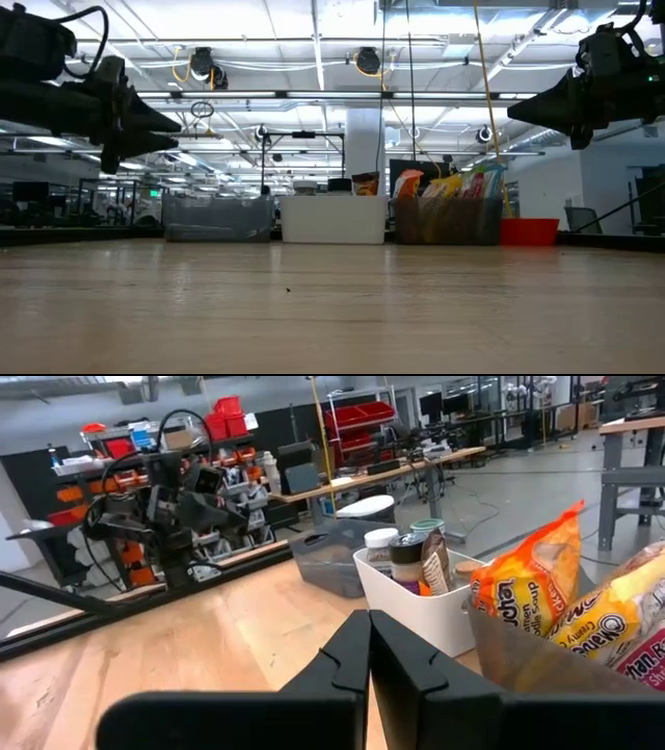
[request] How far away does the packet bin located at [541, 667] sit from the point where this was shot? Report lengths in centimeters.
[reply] Maybe 24.4 cm.
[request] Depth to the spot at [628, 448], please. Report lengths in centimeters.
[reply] I'd say 219.3 cm.
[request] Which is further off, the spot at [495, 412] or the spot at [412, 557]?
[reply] The spot at [495, 412] is further.
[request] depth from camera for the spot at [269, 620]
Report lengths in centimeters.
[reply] Around 46.8 cm.
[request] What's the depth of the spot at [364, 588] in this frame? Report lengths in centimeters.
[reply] It's roughly 45.2 cm from the lens.
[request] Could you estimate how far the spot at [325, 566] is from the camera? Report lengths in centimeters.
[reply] Approximately 55.0 cm.
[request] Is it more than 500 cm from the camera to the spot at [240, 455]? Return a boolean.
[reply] False
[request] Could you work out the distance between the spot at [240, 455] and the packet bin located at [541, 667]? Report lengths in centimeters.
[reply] I get 251.4 cm.
